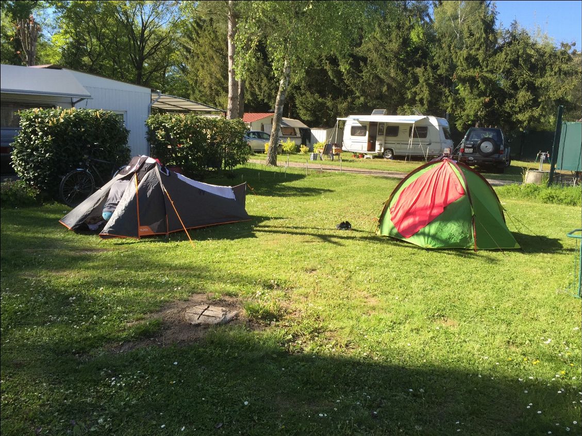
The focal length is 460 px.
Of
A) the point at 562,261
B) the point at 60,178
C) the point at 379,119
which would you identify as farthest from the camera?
the point at 379,119

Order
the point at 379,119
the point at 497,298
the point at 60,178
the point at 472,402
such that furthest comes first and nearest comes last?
the point at 379,119
the point at 60,178
the point at 497,298
the point at 472,402

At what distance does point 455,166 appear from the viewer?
7.35 m

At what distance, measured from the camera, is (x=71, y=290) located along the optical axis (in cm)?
503

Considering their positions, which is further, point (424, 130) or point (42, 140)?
point (424, 130)

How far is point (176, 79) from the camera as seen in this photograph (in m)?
38.7

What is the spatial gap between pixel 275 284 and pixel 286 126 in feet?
88.1

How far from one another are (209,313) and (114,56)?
33.8m

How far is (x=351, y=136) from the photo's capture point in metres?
26.8

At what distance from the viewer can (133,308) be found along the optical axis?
459 centimetres

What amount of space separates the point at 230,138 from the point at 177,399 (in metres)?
11.0

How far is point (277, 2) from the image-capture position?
931 cm

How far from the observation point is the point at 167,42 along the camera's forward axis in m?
33.7

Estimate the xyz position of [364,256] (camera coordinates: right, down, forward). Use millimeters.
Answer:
(1064, 554, 6664)

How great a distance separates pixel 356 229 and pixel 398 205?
97 centimetres

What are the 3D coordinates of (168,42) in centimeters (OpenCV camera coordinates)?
(-899, -1284, 3360)

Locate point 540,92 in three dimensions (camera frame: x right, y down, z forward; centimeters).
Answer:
(1501, -757, 2757)

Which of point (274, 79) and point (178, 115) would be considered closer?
point (178, 115)

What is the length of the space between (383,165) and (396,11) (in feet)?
32.2

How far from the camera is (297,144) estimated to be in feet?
105

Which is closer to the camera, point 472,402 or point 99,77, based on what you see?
point 472,402

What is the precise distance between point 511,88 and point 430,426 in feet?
98.1

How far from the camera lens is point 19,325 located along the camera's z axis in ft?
13.7
